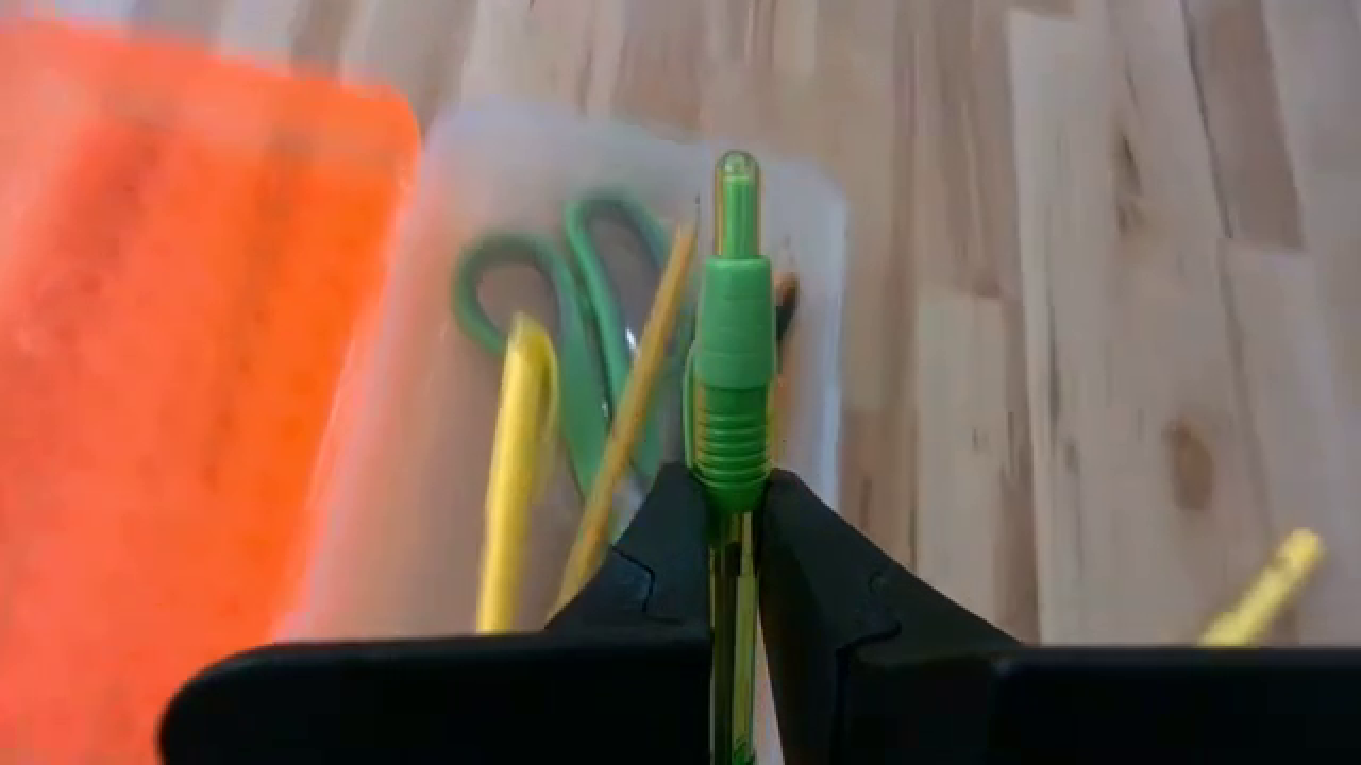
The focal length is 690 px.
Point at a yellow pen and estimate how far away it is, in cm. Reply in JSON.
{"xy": [526, 415], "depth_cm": 20.4}
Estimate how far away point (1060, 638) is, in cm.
23.0
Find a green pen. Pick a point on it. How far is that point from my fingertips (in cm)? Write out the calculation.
Where the fingertips would meet: pixel (749, 509), depth ≈ 11.0 cm
Green pen: pixel (730, 385), depth ≈ 9.2 cm
Ahead = object depth − fingertip depth = 9.2 − 11.0 = -1.8 cm
Right of the fingertips ≈ -0.4 cm
Down from the fingertips ≈ -1.9 cm
Total distance = √(ahead² + right² + down²) = √((-1.8)² + (-0.4)² + (-1.9)²) = 2.6 cm
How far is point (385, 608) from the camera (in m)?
0.20
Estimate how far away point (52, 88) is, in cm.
22.3
